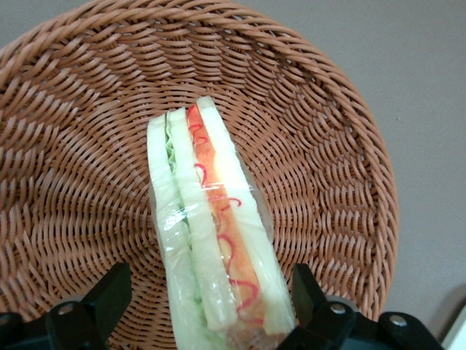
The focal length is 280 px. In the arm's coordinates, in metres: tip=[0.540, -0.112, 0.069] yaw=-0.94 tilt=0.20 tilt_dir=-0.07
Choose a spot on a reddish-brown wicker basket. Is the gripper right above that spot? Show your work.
Reddish-brown wicker basket: pixel (65, 168)
Where the gripper would land: (214, 269)
Error right in the image ≈ -0.104 m
Error up in the image ≈ 0.061 m
Image right, in the arm's axes = (cos(yaw), sin(yaw)) = (cos(-0.94), sin(-0.94)) = (0.590, -0.808)
Image up, in the arm's axes = (-sin(yaw), cos(yaw)) = (0.808, 0.590)
Move = error right × image right + error up × image up = -0.104 × (0.590, -0.808) + 0.061 × (0.808, 0.590) = (-0.012, 0.120) m
New position = tip + move = (0.540, -0.112) + (-0.012, 0.120) = (0.528, 0.008) m
Length of the move = √((-0.012)² + 0.120²) = 0.121 m
Lined up (within 0.02 m)? 0.121 ≥ 0.02, so no
